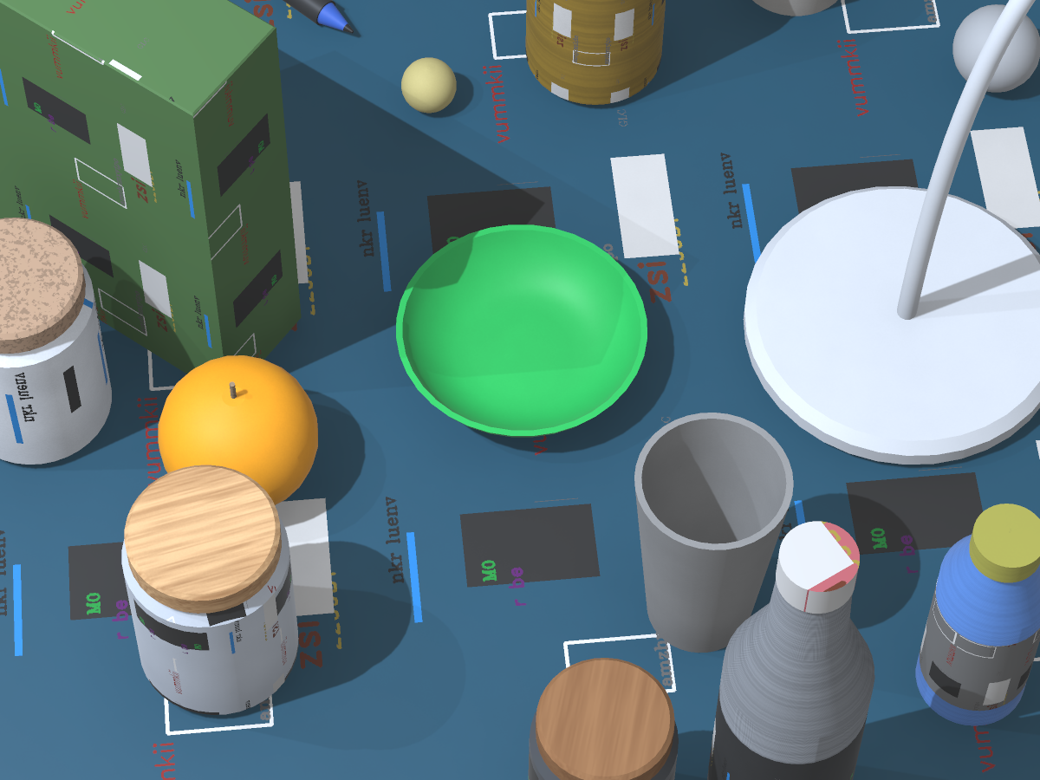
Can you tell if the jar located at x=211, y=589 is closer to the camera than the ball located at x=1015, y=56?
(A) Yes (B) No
(A) Yes
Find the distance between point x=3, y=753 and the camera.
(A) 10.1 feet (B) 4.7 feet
(B) 4.7 feet
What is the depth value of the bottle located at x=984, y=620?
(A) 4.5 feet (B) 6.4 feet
(A) 4.5 feet
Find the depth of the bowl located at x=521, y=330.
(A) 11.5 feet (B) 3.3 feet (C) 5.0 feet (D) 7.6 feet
(C) 5.0 feet
